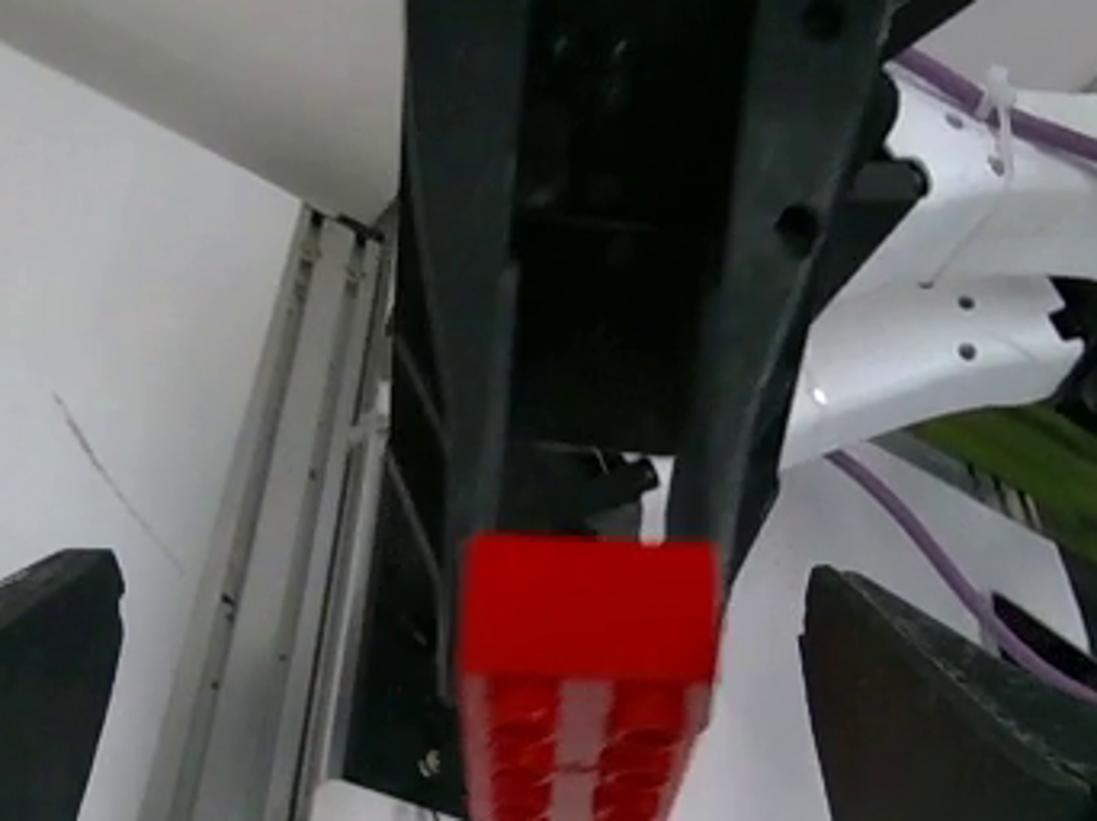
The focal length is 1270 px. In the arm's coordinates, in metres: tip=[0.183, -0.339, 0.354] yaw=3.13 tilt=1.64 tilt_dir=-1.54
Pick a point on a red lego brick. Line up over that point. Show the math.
Red lego brick: at (585, 691)
Where the gripper would land: below the image
Gap right in the image ≈ 0.020 m
Gap up in the image ≈ -0.006 m, ignoring height (the point only appears above the landing spot because of the viewpoint)
Image right, in the arm's axes = (cos(yaw), sin(yaw)) = (cos(3.13), sin(3.13)) = (-1.000, 0.012)
Image up, in the arm's axes = (-sin(yaw), cos(yaw)) = (-0.012, -1.000)
Move = gap right · image right + gap up · image up = 0.020 · (-1.000, 0.012) + (-0.006) · (-0.012, -1.000) = (-0.020, 0.006) m
Target = tip + move = (0.183, -0.339) + (-0.020, 0.006) = (0.163, -0.333) m
Length of the move = √((-0.020)² + 0.006²) = 0.021 m
Lined up already (within 0.02 m)? 0.021 ≥ 0.02, so no
